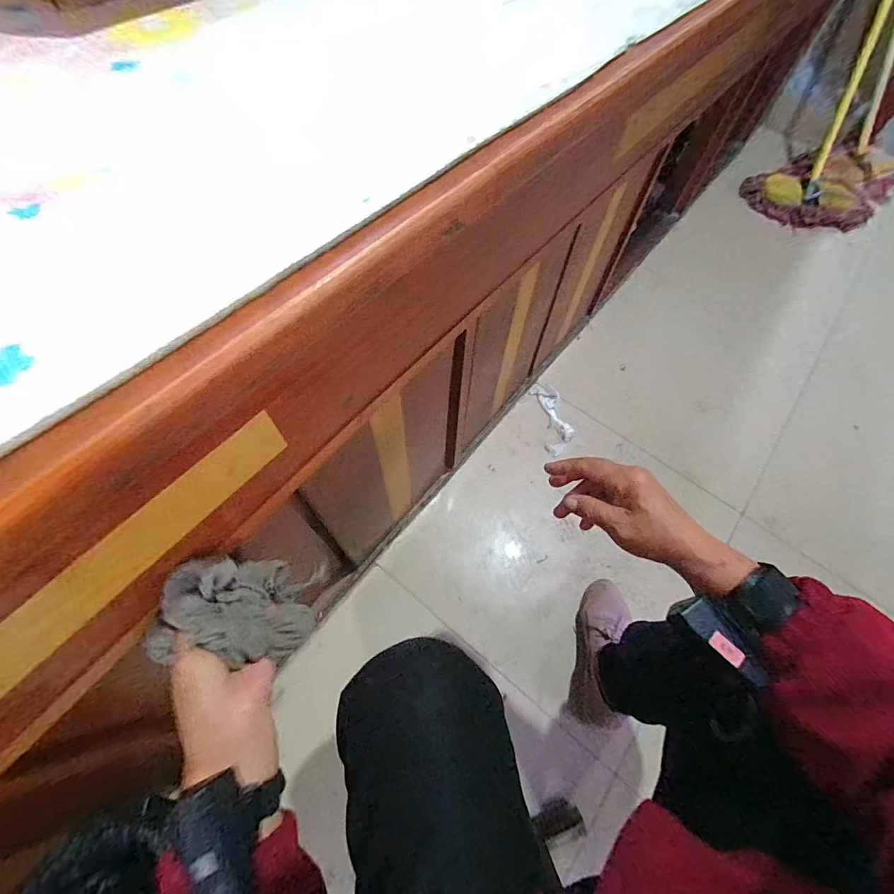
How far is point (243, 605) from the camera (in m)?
0.327
